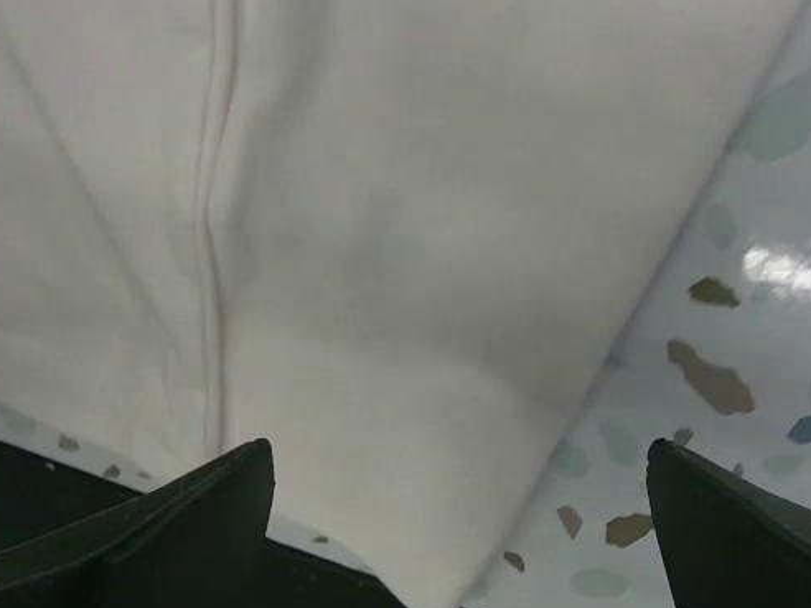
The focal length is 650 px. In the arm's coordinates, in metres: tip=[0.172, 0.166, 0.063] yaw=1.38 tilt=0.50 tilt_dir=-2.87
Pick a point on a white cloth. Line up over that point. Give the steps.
White cloth: pixel (346, 216)
Going straight down, the gripper lands at: (502, 364)
Error right in the image: about -0.046 m
Error up in the image: about 0.043 m
Image right, in the arm's axes = (cos(yaw), sin(yaw)) = (cos(1.38), sin(1.38)) = (0.190, 0.982)
Image up, in the arm's axes = (-sin(yaw), cos(yaw)) = (-0.982, 0.190)
Move = error right * image right + error up * image up = -0.046 * (0.190, 0.982) + 0.043 * (-0.982, 0.190) = (-0.051, -0.037) m
New position = tip + move = (0.172, 0.166) + (-0.051, -0.037) = (0.121, 0.129) m
Length of the move = sqrt((-0.051)^2 + (-0.037)^2) = 0.063 m
Lined up before moving (within 0.02 m)? 0.063 >= 0.02, so no
